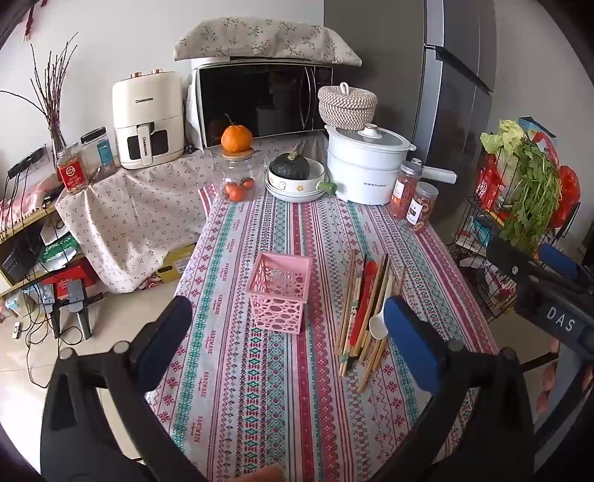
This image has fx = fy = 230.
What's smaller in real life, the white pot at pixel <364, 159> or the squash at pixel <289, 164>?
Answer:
squash
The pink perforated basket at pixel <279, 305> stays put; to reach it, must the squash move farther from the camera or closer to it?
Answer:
closer
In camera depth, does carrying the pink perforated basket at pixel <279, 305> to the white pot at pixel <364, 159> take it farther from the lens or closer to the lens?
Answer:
farther
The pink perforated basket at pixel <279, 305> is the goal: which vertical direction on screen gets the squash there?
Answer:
down
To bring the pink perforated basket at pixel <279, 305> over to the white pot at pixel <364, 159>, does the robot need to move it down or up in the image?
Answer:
up
